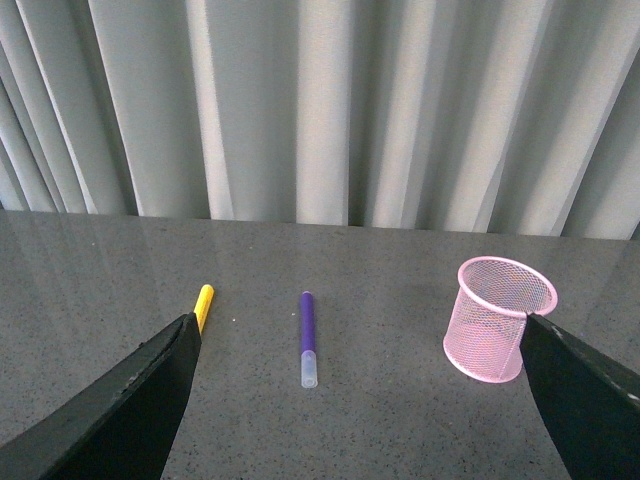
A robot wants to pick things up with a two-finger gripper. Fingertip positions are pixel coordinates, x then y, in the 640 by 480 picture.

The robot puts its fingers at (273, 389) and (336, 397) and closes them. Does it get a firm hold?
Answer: No

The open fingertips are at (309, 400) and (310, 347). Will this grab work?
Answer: No

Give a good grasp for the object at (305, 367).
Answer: [[291, 372], [326, 371]]

